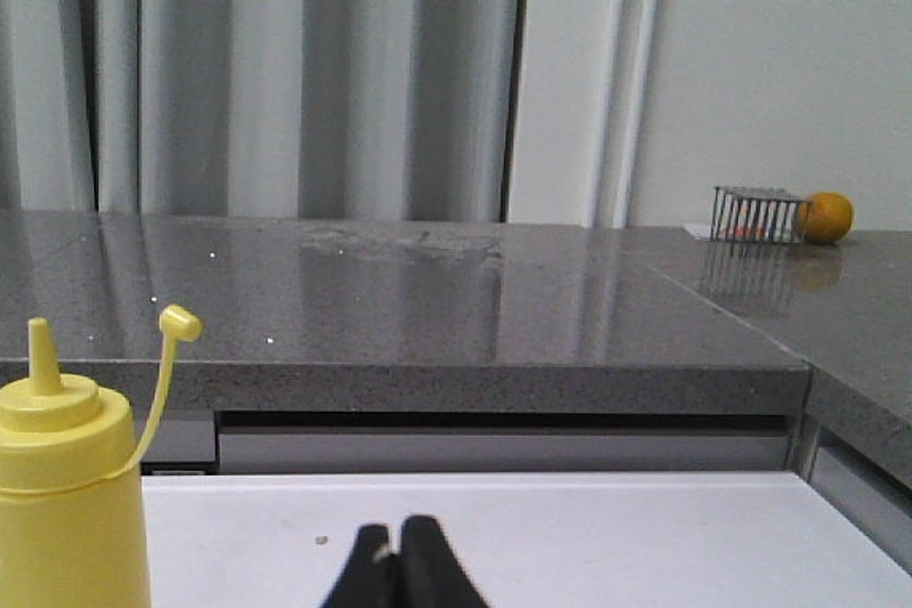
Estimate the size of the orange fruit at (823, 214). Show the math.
True size ≈ 6.7 cm
Endpoints: (823, 192), (823, 243)
Apparent size = 243 - 192 = 51 px
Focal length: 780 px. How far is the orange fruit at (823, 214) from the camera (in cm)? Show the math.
Distance = focal length * true size / apparent size = 780 * 6.7 / 51 = 102.5 cm
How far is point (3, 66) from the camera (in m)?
1.068
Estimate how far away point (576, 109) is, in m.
1.127
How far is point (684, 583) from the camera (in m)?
0.493
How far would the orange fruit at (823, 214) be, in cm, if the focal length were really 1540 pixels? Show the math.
Distance = focal length * true size / apparent size = 1540 * 6.7 / 51 = 202.3 cm
